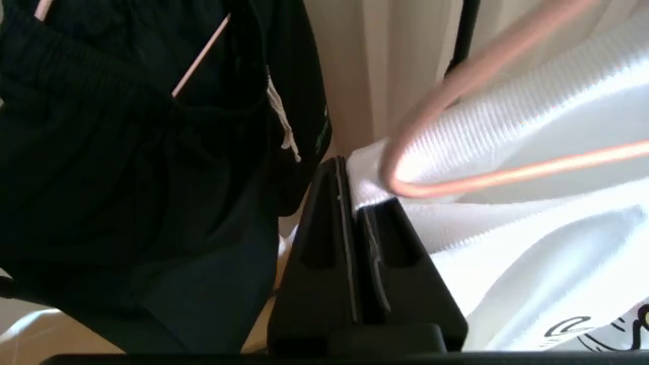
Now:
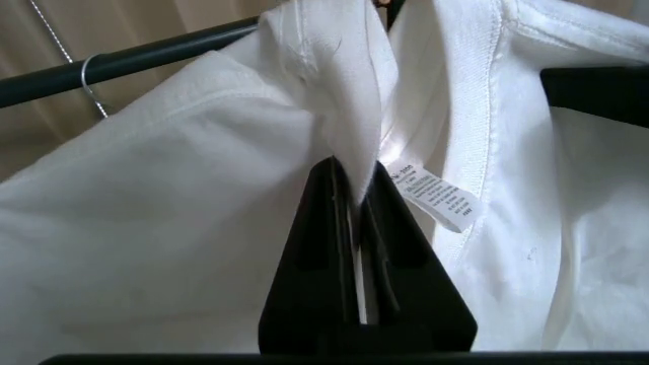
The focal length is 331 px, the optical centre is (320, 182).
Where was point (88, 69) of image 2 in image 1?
out of view
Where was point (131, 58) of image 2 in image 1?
out of view
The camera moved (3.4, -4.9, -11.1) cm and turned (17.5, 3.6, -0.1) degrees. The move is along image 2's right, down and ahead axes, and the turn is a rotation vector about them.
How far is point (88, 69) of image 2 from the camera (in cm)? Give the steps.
Match in image 1: out of view, so can't triangulate
Estimated depth ~ 24.2 cm
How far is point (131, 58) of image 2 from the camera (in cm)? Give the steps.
Match in image 1: out of view, so can't triangulate
Estimated depth ~ 24.5 cm
